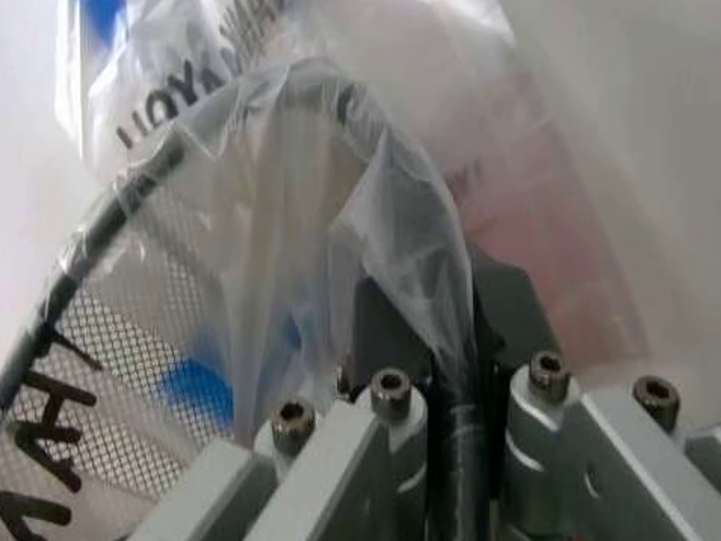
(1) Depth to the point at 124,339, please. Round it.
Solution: about 21 cm
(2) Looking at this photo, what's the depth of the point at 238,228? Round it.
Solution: about 18 cm
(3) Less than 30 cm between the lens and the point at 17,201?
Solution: no
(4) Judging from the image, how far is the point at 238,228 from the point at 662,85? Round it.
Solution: about 29 cm
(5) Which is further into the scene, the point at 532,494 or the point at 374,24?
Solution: the point at 374,24
